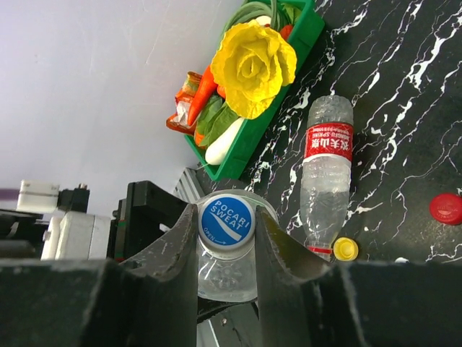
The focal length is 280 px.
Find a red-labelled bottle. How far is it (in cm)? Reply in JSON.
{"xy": [326, 174], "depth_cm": 37.3}
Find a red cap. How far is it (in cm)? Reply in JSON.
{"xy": [447, 208], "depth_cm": 28.8}
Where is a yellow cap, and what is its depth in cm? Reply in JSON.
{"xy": [346, 249], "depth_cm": 37.2}
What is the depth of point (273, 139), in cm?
55.4
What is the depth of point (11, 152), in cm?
64.7
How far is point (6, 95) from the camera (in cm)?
58.3
